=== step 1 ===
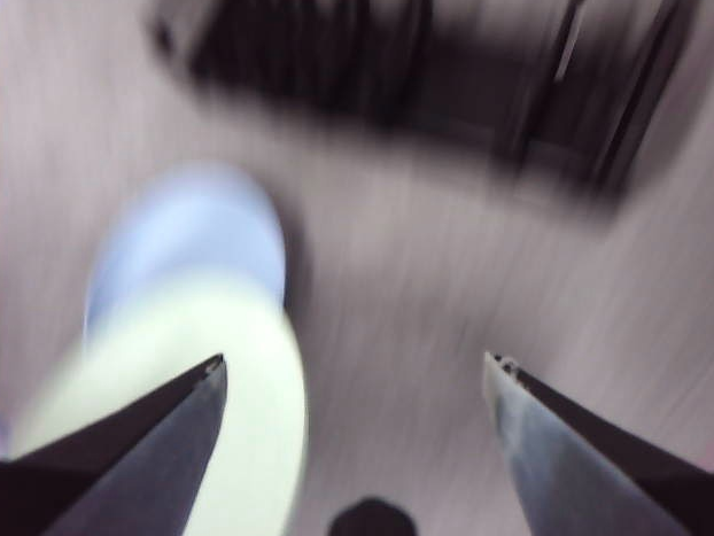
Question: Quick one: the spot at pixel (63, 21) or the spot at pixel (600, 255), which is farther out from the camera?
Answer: the spot at pixel (63, 21)

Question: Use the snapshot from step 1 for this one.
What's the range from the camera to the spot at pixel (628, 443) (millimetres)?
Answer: 90 mm

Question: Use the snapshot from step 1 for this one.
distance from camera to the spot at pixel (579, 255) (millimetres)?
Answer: 348 mm

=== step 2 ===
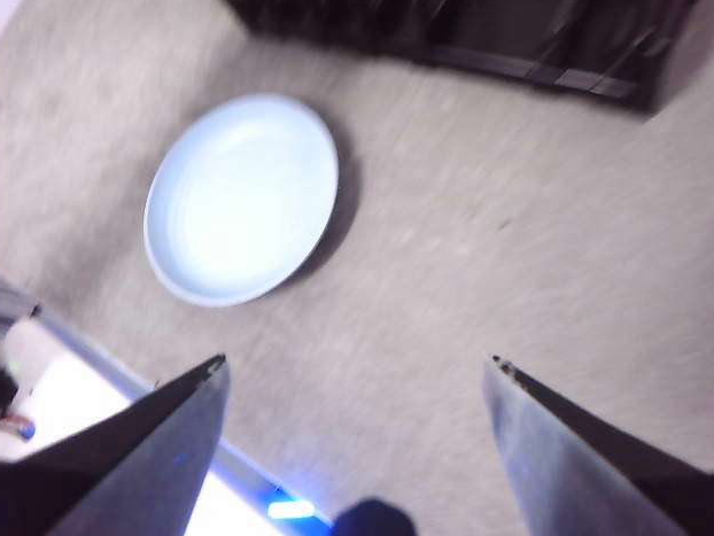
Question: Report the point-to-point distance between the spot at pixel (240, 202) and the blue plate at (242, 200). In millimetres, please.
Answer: 3 mm

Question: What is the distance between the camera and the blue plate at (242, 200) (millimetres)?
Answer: 488 mm

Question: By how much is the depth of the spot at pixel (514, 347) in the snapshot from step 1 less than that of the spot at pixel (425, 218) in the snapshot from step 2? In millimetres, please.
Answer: 66 mm

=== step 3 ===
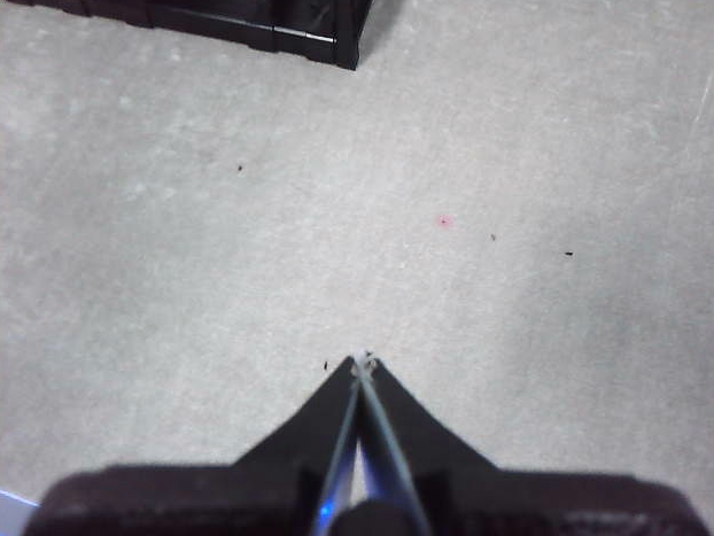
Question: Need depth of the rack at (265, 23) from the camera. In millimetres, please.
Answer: 413 mm

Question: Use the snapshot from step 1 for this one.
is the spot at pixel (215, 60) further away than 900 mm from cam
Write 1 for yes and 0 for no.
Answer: 0

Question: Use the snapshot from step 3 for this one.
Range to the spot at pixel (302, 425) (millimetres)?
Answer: 92 mm

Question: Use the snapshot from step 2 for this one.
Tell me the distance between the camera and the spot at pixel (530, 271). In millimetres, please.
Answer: 371 mm

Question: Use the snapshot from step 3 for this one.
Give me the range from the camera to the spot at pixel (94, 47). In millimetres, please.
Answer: 438 mm

